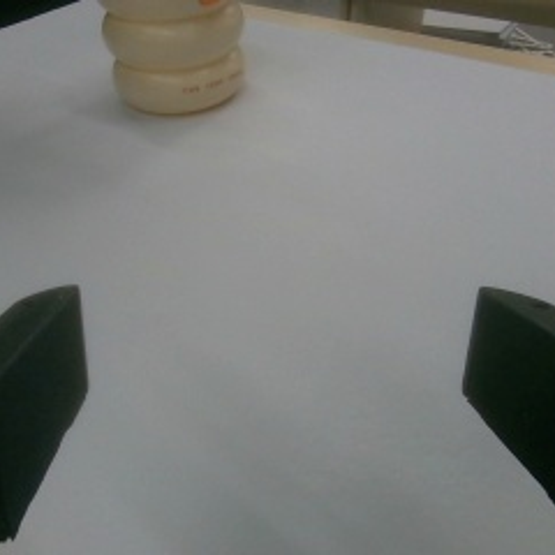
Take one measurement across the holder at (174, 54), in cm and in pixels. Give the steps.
Actual size: about 9.2 cm
Edges: (114, 57), (241, 57)
Size in the image = 241 - 114 = 127 px
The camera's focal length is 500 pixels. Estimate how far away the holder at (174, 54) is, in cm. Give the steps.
Depth = focal length * actual size / size in the image = 500 * 9.2 / 127 = 36.2 cm
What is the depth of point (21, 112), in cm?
39.6
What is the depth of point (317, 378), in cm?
20.2
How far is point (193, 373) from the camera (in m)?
0.208
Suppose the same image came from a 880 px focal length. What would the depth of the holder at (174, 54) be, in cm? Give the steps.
Depth = focal length * actual size / size in the image = 880 * 9.2 / 127 = 63.7 cm
